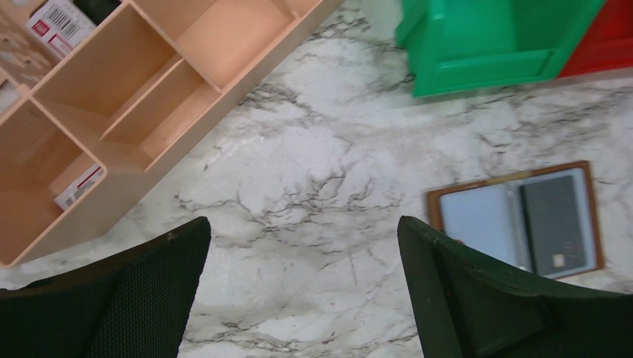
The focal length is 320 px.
**Question:** I need the depth offset of the surface at <547, 240> relative to the surface at <147, 278>, please.
**Answer:** Roughly 19.6 centimetres.

**Question:** Could you estimate how far the surface at <94, 124> is from the camera?
**Answer:** Somewhere near 22.2 centimetres.

**Question:** Tell me which of the surface at <551, 16> and the surface at <552, 127> is more distant from the lens.
**Answer:** The surface at <552, 127>, it's more distant.

**Question:** Report the point-to-point distance between the surface at <551, 16> and the surface at <147, 278>.
**Answer:** That's roughly 31.6 centimetres.

